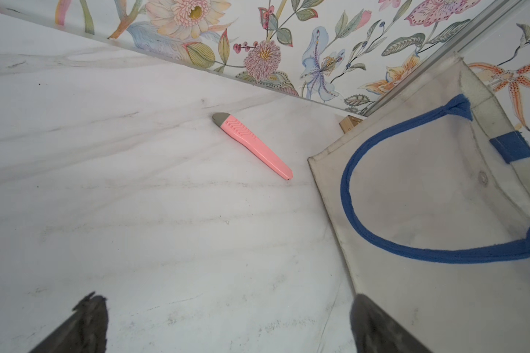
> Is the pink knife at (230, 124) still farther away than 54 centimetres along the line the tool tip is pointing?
no
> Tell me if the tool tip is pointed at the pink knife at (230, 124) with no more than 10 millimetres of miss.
no
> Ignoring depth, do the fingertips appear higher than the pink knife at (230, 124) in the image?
no
